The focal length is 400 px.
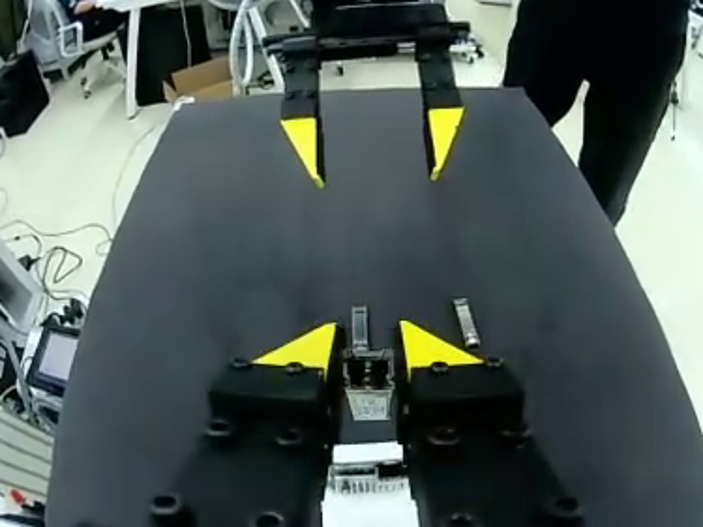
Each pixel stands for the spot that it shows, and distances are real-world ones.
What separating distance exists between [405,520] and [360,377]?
25.3 centimetres

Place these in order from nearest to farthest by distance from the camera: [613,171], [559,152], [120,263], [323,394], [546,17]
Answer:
[323,394] < [120,263] < [559,152] < [546,17] < [613,171]

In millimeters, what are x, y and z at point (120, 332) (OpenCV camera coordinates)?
(-264, 92, 400)

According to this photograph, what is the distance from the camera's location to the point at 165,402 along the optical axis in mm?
354

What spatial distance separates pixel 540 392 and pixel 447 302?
138 millimetres

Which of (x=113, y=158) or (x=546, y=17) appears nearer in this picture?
(x=546, y=17)

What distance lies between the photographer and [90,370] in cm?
37.0

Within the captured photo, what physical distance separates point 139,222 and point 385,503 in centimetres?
46.0

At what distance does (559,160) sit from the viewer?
0.525 meters

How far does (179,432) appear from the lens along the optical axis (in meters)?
0.337

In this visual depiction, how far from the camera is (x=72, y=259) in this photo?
4.757ft

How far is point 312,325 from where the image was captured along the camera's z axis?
1.329 feet

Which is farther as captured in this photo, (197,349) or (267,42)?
(197,349)

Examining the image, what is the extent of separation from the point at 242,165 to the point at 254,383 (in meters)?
0.523

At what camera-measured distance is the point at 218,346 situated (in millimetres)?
394

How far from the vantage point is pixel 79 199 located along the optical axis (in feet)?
5.519

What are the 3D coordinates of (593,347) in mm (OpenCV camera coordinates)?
(248, 101, 357)
